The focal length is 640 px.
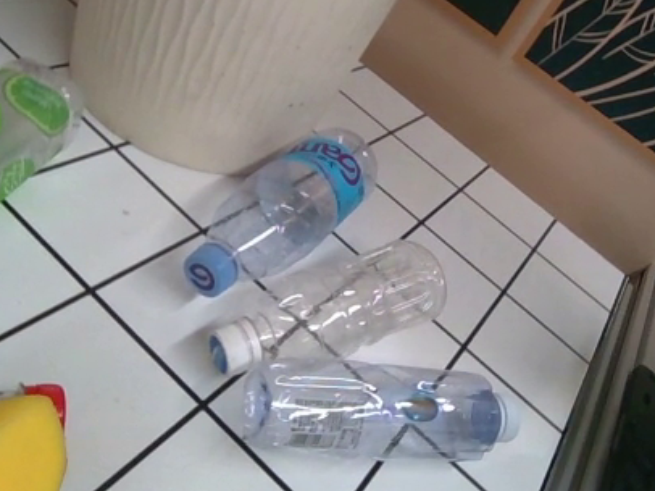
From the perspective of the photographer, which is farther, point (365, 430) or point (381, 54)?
point (381, 54)

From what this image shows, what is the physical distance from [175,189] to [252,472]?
0.737 ft

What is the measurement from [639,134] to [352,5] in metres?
0.441

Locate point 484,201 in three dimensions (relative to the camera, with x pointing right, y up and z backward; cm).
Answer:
(17.3, 4.9, -69.0)

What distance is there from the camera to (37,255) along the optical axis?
404mm

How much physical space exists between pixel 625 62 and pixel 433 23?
23.9cm

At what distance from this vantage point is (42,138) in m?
0.412

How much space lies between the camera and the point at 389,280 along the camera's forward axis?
45.6 centimetres

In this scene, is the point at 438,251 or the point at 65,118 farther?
the point at 438,251

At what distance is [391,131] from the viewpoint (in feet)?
2.319

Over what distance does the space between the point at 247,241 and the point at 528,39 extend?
0.490m

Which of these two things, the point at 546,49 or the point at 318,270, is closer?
the point at 318,270

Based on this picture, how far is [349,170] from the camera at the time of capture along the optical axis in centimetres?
48.8

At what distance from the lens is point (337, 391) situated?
0.370 meters

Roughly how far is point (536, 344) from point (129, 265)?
13.59 inches

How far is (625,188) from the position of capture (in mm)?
742

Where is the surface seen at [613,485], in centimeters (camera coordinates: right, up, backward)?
(21.0, -17.5, -46.5)

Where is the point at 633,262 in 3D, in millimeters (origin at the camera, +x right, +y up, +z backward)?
(380, -21, -771)

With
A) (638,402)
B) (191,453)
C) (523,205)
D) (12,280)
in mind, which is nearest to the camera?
(191,453)

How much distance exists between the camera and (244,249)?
1.383ft

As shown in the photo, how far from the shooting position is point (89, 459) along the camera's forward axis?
13.26 inches

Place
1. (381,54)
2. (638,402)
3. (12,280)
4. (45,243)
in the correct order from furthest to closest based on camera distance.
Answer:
(381,54)
(638,402)
(45,243)
(12,280)

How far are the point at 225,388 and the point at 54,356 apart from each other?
0.098 metres
